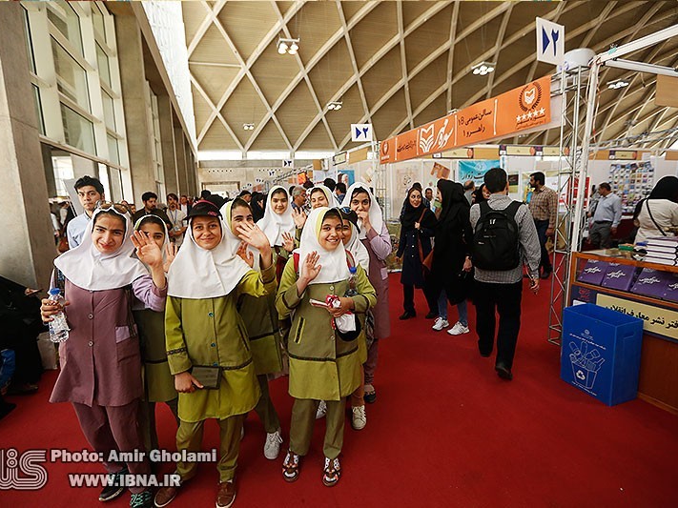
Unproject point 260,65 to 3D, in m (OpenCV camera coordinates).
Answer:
(-4.01, -9.58, 17.17)

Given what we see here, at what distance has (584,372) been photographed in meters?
2.97

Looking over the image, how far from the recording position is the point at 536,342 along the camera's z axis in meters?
4.00

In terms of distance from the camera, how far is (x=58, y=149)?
4245mm

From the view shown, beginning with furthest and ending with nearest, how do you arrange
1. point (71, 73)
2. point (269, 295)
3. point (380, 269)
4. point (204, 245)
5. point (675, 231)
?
1. point (71, 73)
2. point (675, 231)
3. point (380, 269)
4. point (269, 295)
5. point (204, 245)

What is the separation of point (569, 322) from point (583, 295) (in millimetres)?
529

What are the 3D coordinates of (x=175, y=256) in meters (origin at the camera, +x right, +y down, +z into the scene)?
(-0.87, 0.02, 1.77)

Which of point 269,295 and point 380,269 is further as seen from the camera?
point 380,269

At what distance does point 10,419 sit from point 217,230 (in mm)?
2660

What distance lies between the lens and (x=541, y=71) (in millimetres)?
20424

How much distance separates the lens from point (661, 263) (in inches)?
112

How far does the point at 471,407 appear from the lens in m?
2.82

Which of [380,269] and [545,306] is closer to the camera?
[380,269]

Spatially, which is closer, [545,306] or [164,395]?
[164,395]

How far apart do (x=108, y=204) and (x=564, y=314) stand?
13.5 ft

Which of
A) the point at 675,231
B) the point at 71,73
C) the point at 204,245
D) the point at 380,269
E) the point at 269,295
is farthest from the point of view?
the point at 71,73

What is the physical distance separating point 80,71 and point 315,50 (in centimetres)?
1388

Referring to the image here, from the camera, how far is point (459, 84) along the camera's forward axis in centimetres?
2018

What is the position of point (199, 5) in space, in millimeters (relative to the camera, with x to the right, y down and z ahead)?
(-5911, -10507, 14197)

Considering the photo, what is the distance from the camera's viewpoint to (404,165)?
9459mm

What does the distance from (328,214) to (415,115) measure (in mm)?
21446

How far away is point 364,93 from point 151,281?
1994 centimetres

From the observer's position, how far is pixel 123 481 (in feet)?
6.46
